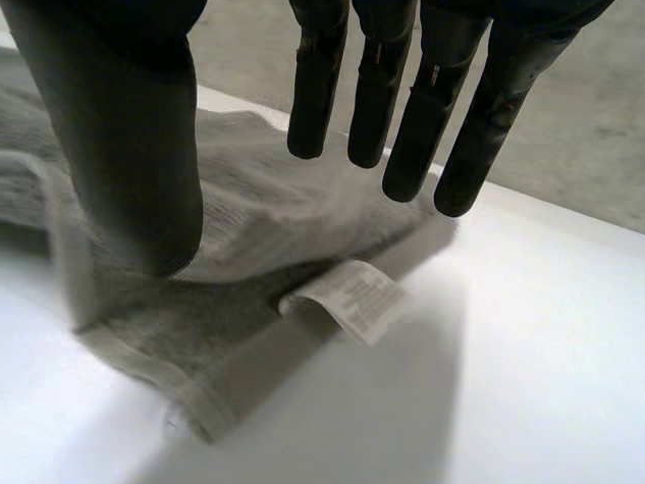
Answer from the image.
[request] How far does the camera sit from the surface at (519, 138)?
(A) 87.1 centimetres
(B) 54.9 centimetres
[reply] B
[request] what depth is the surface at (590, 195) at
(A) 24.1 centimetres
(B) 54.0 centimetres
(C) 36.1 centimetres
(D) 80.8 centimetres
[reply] B
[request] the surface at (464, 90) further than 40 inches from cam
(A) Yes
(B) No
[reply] B
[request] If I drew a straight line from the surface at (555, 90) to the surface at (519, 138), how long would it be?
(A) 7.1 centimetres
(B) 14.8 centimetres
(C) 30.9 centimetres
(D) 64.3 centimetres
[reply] A
